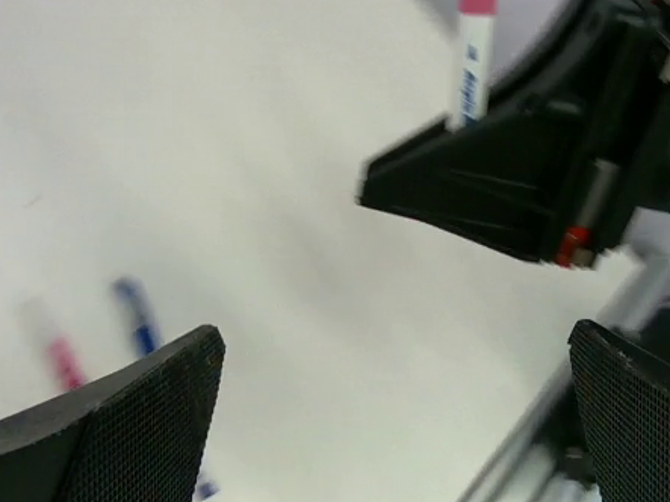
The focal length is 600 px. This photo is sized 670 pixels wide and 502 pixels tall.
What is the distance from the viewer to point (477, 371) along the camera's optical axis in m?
0.481

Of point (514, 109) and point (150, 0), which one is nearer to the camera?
point (514, 109)

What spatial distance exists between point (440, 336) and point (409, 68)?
0.308m

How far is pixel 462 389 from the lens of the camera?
46.6 centimetres

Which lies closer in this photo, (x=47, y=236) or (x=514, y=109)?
(x=514, y=109)

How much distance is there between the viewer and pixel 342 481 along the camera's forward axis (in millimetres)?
389

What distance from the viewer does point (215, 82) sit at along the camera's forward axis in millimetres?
505

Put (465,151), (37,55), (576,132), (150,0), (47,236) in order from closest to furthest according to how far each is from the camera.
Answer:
(576,132) < (465,151) < (47,236) < (37,55) < (150,0)

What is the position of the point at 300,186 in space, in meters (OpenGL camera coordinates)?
(-0.027, 0.052, -0.492)

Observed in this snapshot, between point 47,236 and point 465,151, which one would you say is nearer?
point 465,151

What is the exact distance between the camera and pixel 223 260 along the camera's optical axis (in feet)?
1.410

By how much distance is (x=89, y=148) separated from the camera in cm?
42.7

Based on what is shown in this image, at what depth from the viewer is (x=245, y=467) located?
1.206ft

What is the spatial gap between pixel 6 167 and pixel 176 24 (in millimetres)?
197

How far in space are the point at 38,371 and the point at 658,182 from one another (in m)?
0.328

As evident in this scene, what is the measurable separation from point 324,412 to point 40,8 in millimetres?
363

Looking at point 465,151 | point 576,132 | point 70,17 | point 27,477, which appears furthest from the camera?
point 70,17

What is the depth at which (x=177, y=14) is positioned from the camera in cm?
52.3

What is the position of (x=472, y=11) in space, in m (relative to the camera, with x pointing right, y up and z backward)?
(0.049, 0.085, -0.207)

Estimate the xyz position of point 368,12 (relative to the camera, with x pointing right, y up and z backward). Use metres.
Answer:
(0.037, 0.261, -0.653)

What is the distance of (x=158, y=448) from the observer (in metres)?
0.113

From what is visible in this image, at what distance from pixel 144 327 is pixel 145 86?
0.197 metres

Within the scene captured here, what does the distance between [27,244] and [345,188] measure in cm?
24.2
